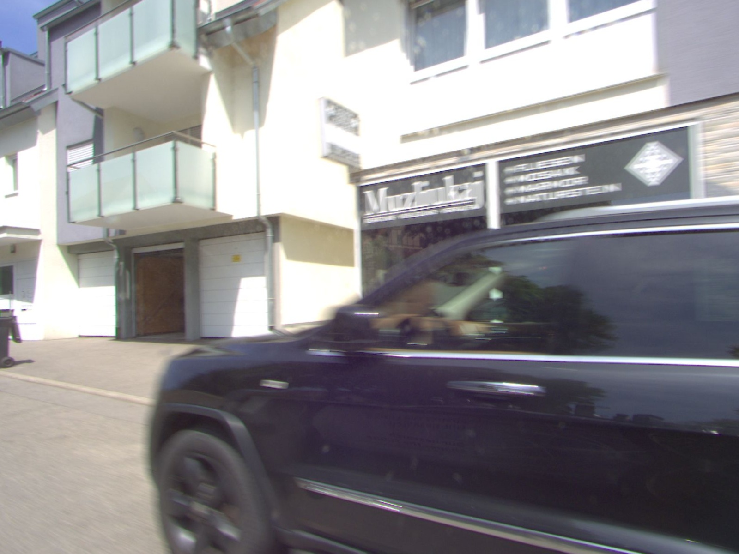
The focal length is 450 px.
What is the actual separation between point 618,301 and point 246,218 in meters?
8.90

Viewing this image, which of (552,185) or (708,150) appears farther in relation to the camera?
(552,185)

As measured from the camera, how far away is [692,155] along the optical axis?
4764 millimetres

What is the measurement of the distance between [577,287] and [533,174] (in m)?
4.53

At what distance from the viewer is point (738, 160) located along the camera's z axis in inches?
179

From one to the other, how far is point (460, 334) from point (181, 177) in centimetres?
729

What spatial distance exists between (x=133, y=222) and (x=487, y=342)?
9574 millimetres

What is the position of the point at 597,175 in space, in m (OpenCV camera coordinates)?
(2.72, -1.16, 5.27)

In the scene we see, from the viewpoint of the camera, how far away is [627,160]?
5.14 metres

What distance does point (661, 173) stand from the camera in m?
4.91

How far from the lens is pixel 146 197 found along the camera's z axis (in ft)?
29.7

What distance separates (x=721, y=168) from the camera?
4592 millimetres

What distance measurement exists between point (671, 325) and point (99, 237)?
514 inches

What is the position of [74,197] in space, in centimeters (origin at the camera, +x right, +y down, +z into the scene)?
(-649, -168, 1040)

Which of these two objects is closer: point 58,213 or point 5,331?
point 5,331

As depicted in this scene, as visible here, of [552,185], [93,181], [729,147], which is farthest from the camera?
[93,181]

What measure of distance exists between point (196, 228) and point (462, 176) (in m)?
6.94

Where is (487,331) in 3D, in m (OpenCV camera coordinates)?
(0.86, 0.38, 3.22)

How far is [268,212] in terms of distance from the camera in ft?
30.6

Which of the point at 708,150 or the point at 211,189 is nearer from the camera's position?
the point at 708,150

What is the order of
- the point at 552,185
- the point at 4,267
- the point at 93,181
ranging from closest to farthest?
1. the point at 552,185
2. the point at 93,181
3. the point at 4,267

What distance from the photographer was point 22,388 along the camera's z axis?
22.9 ft

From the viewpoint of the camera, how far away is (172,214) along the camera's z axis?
9656mm
